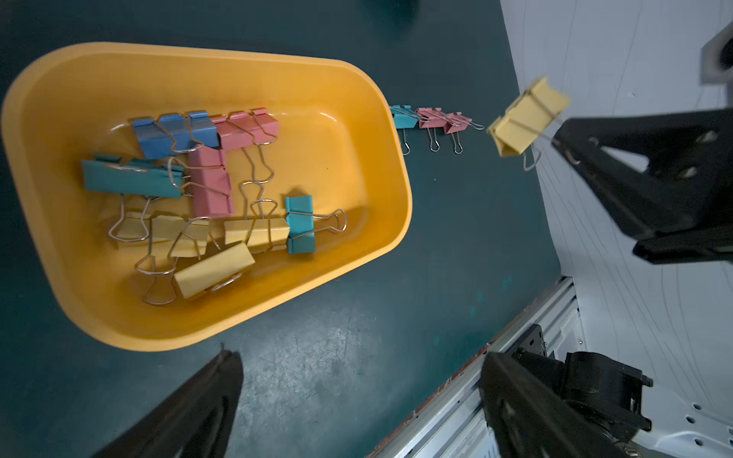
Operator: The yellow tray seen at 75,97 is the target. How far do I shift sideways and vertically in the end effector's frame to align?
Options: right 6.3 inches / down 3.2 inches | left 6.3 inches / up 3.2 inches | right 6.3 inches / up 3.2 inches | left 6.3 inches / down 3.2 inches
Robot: left 6.3 inches / up 3.2 inches
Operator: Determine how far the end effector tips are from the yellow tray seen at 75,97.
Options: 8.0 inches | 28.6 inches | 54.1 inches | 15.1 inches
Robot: 8.0 inches
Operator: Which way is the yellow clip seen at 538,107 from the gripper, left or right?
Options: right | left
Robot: right
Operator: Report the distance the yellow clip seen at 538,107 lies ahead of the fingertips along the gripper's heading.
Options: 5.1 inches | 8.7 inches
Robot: 5.1 inches
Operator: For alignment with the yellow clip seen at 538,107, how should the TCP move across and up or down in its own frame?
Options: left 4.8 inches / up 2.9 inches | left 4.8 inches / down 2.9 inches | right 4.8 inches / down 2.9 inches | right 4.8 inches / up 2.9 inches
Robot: right 4.8 inches / up 2.9 inches
